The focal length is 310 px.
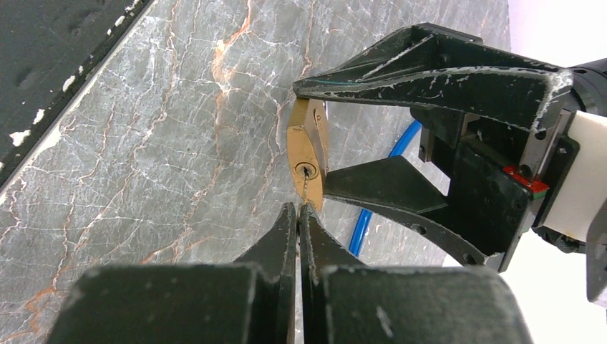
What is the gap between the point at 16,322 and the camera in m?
0.160

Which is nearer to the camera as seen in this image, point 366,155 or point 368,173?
point 368,173

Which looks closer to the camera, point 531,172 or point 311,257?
point 311,257

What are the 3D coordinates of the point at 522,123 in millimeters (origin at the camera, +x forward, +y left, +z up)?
(116, -83, 19)

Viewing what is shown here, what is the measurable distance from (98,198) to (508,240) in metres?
0.221

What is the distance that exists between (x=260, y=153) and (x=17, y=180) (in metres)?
0.145

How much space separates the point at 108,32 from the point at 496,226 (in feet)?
0.738

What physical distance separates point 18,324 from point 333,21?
29.3cm

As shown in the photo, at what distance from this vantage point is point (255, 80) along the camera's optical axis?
0.227 m

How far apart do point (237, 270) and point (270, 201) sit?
0.767ft

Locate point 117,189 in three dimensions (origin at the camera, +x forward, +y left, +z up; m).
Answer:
(0.179, 0.108, -0.010)

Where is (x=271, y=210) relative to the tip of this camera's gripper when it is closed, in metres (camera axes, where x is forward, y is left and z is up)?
(0.120, 0.025, -0.016)

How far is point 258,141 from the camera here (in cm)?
24.2

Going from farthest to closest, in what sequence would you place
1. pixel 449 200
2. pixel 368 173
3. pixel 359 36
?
pixel 359 36
pixel 368 173
pixel 449 200

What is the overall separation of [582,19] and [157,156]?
813 mm

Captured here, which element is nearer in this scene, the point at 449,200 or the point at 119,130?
the point at 119,130

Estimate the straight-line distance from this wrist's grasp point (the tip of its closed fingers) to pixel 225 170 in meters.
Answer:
0.097

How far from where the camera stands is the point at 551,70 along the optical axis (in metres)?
0.109

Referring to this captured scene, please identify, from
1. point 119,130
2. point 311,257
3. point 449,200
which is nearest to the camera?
point 311,257

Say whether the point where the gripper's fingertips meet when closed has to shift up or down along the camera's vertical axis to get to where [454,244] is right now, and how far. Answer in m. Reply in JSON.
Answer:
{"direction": "down", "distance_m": 0.024}

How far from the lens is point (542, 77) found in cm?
10.6

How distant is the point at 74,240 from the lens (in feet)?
0.556

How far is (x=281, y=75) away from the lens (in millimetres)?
243

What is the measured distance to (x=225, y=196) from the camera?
0.764 ft

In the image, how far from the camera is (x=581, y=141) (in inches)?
4.94

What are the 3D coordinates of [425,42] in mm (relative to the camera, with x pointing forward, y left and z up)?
(164, -66, 69)

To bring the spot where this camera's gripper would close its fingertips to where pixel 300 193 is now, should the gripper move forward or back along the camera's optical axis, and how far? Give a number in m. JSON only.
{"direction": "forward", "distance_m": 0.040}
